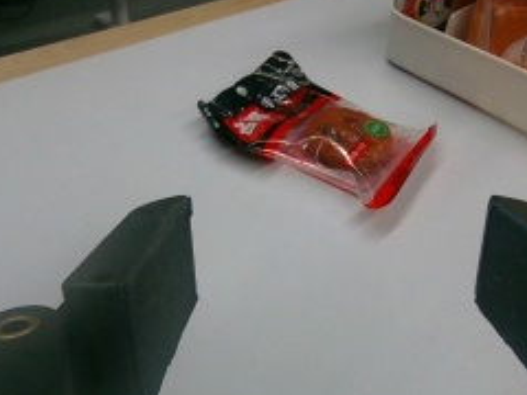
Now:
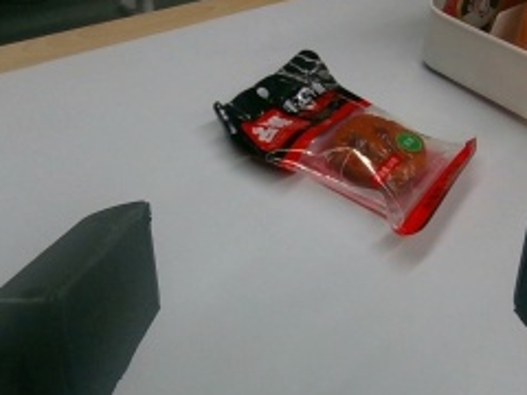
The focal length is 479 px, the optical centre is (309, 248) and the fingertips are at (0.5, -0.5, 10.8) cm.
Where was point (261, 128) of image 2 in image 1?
[242, 122]
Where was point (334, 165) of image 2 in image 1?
[309, 152]
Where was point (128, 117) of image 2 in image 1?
[120, 118]
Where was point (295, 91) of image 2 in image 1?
[271, 88]
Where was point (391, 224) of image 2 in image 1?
[363, 202]
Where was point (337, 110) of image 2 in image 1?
[310, 104]
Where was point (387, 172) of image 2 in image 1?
[357, 155]
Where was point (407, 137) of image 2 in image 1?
[374, 124]
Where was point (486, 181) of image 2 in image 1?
[448, 161]
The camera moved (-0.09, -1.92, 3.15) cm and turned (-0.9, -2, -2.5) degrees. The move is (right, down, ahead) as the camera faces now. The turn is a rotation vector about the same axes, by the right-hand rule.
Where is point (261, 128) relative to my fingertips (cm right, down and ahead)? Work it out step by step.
In image 1: (242, 122)
Lens distortion: small
Corrected for the turn = (242, 122) rotated by (0.9, 2, 2.5) degrees = (264, 112)
Parallax in y = 112 − 128 = -16 px
Pixels from centre = 112 − 248 = -136 px
Depth = (focal length × move down − pixels from centre × move ahead) ÷ parallax = (479 × (-1.92) − (-136) × 3.15) ÷ (-16) = (-919.68 − (-428.4)) ÷ (-16) = -491.28 ÷ (-16) = 30.7 cm
Right of the camera = (x − centre x) × depth ÷ focal length = (261 − 309) × 30.7 ÷ 479 = -3.1 cm
Down from the camera = (y − centre y) × depth ÷ focal length = (128 − 248) × 30.7 ÷ 479 = -7.7 cm
Offset = (right, down, depth) − fingertips = (-3.1, -7.7, 30.7) − (0.5, -0.5, 10.8) = (-3.6, -7.2, 19.9) cm
Between the fingers? no
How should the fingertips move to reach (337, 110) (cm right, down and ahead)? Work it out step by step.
In image 1: (310, 104)
Lens distortion: small
Corrected for the turn = (310, 104) rotated by (0.9, 2, 2.5) degrees = (333, 96)
Parallax in y = 96 − 110 = -14 px
Pixels from centre = 96 − 248 = -152 px
Depth = (focal length × move down − pixels from centre × move ahead) ÷ parallax = (479 × (-1.92) − (-152) × 3.15) ÷ (-14) = (-919.68 − (-478.8)) ÷ (-14) = -440.88 ÷ (-14) = 31.5 cm
Right of the camera = (x − centre x) × depth ÷ focal length = (337 − 309) × 31.5 ÷ 479 = 1.8 cm
Down from the camera = (y − centre y) × depth ÷ focal length = (110 − 248) × 31.5 ÷ 479 = -9.1 cm
Offset = (right, down, depth) − fingertips = (1.8, -9.1, 31.5) − (0.5, -0.5, 10.8) = (1.3, -8.6, 20.7) cm
Between the fingers? no
